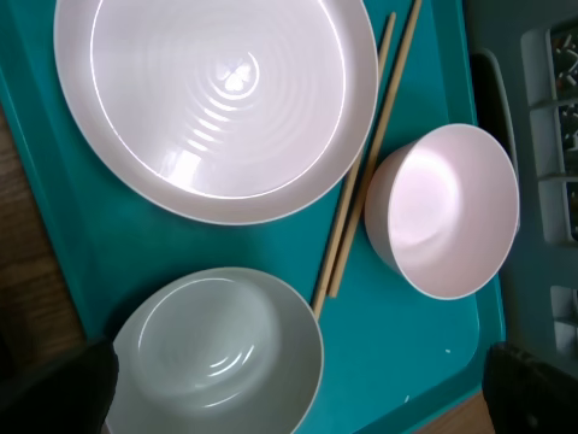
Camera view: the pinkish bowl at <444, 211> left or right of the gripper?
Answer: right
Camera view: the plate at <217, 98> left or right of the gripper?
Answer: left
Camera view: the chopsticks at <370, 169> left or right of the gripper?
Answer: right
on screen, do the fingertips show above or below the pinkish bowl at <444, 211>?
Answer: below
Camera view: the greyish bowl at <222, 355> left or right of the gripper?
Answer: left
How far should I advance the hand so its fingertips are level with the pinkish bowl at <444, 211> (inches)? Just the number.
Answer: 8
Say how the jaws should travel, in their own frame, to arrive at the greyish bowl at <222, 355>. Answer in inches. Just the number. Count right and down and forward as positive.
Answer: -2, 5, 5
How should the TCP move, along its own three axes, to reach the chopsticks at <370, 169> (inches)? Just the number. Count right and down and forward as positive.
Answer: 2, 1, 8
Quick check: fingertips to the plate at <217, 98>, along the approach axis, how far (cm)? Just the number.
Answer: 18
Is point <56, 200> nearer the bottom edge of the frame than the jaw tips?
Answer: no
